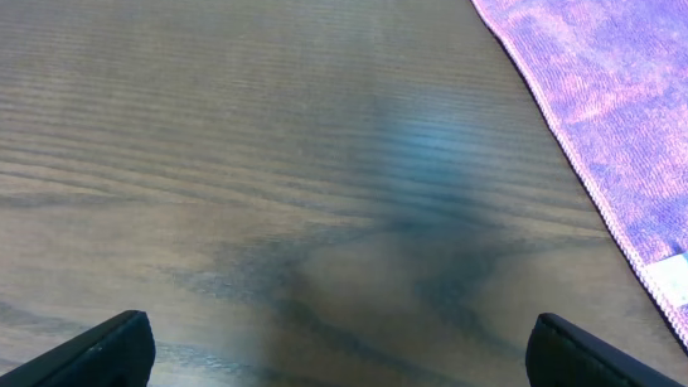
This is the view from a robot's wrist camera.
Operator: When you look at this photo, can you tell me which of the two, the spot at pixel <366, 271> or the spot at pixel <211, 54>, is positioned farther away from the camera that took it?
Robot: spot at pixel <211, 54>
Operator: Find the real distance, not the image one, between the spot at pixel <102, 25> and the spot at pixel <436, 223>. Answer in cm. Roughly is fine. Number only.
Robot: 24
Operator: How far from the camera would you say the spot at pixel <102, 25> is? Answer in cm. Roughly is fine. Number only.
Robot: 26
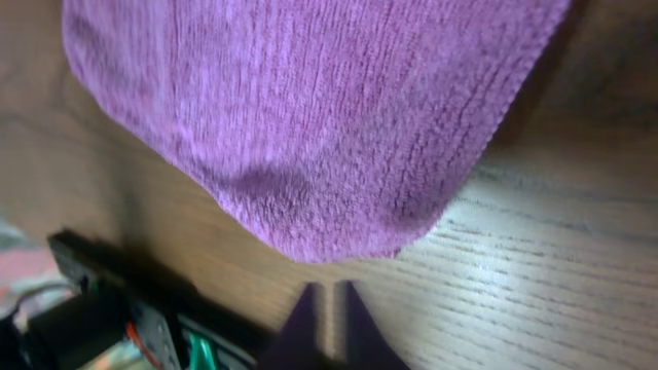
Operator: When you look at this photo, can you tell me which of the two, the spot at pixel <327, 109> or the spot at pixel <487, 58>, is positioned farther away from the camera that took it?
Robot: spot at pixel <327, 109>
Operator: Find the real distance, not the image one, between the spot at pixel <445, 299> and the spot at pixel <231, 204>. Answer in cm. Roughly is fine. Number only.
Robot: 12
Operator: How far from the camera would you say the spot at pixel <445, 299> is? Answer in cm. Roughly is fine. Number only.
Robot: 14
